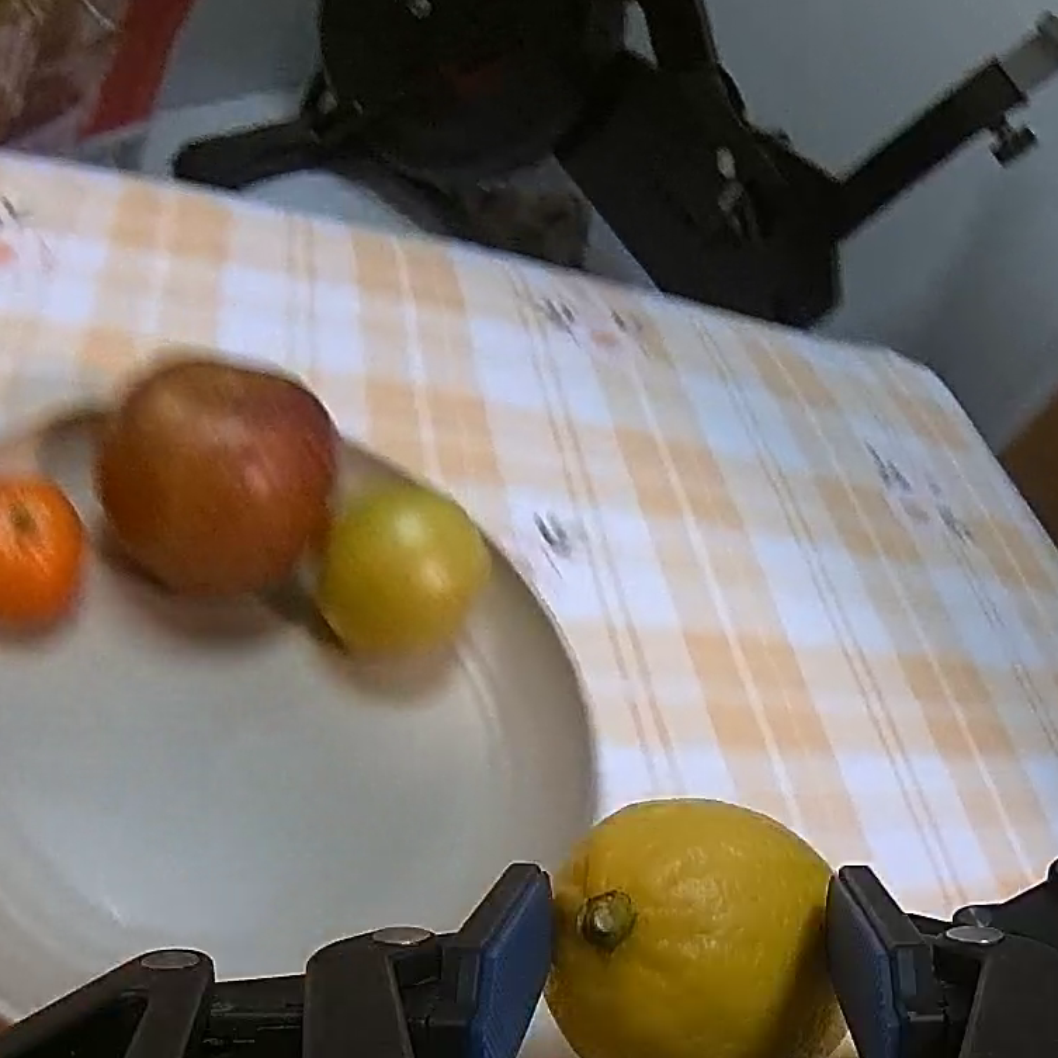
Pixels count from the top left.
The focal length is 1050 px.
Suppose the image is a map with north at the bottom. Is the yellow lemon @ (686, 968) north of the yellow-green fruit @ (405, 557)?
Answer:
Yes.
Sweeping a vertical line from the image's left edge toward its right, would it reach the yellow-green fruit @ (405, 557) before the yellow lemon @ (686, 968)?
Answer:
Yes.
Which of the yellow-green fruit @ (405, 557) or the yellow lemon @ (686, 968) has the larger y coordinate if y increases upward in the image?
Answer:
The yellow-green fruit.
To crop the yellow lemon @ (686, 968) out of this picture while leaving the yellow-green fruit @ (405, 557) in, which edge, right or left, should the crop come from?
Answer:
Right.
